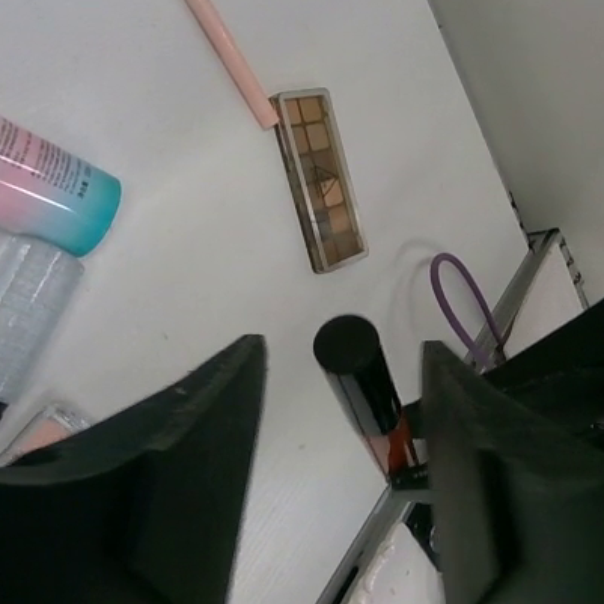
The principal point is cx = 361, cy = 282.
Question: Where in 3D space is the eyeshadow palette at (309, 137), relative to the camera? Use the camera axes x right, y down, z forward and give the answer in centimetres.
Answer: (-3.7, -10.2, 41.9)

